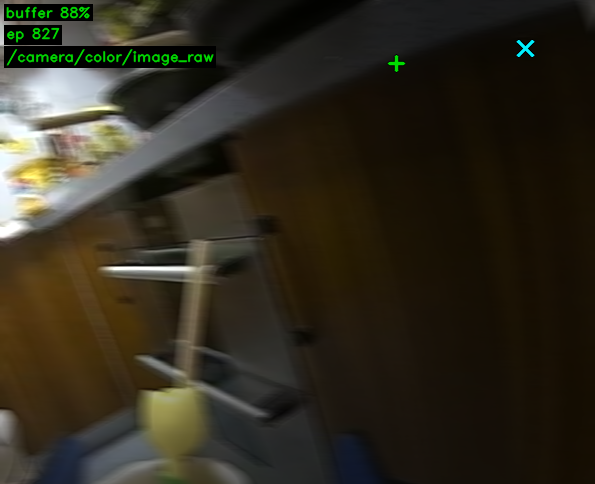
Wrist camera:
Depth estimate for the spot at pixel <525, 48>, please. 25.6 cm
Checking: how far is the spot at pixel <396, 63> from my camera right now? 31.4 cm
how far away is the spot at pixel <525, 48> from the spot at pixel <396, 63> 9.1 cm
